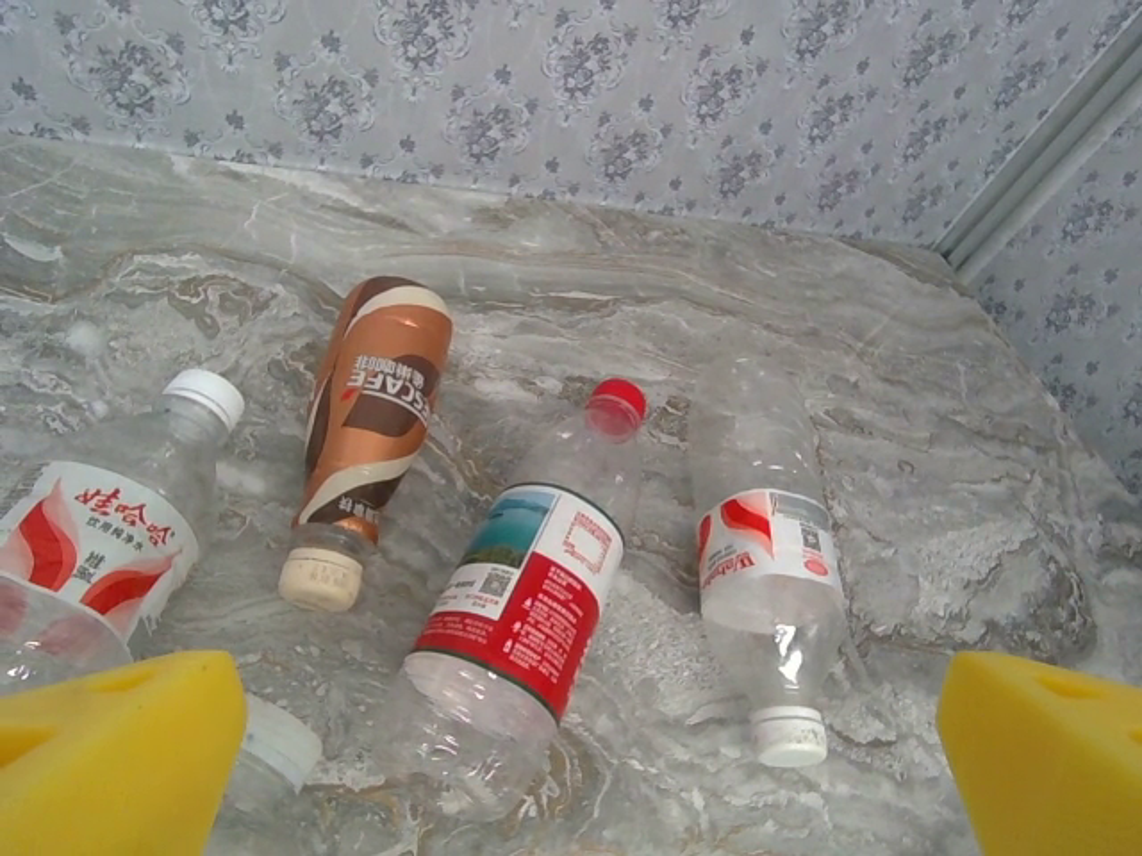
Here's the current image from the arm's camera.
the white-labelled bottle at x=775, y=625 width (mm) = 66
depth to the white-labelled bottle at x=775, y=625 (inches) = 12.7
